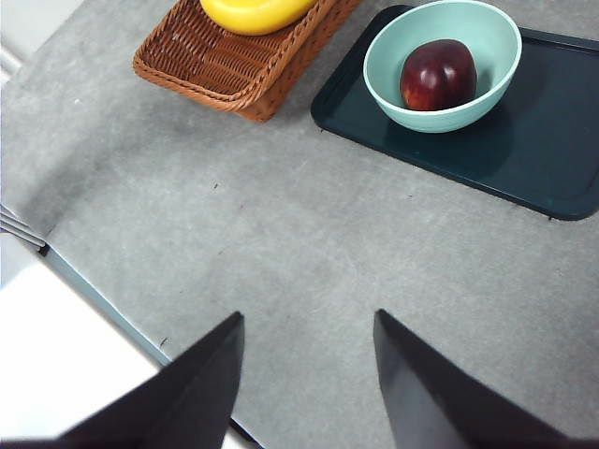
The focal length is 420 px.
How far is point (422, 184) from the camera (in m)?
0.357
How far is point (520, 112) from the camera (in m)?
0.354
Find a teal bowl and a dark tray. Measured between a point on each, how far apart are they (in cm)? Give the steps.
Teal bowl: at (471, 22), depth: about 35.6 cm
Dark tray: at (531, 153), depth: about 33.4 cm
Difference in the image plane: about 12.0 cm
Depth difference = 35.6 - 33.4 = 2.2 cm
Distance = sqrt(difference in the image plane^2 + depth difference^2) = sqrt(12.0^2 + 2.2^2) = 12.2 cm
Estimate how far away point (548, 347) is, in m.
0.277
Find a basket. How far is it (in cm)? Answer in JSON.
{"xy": [215, 77], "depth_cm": 49.3}
